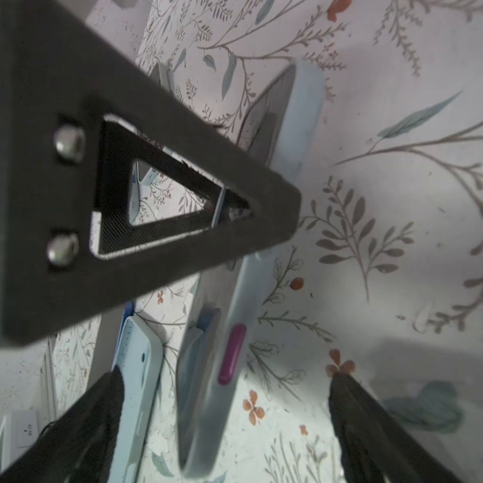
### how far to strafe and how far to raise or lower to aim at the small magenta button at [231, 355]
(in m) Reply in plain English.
That's 0.002 meters right and 0.016 meters up.

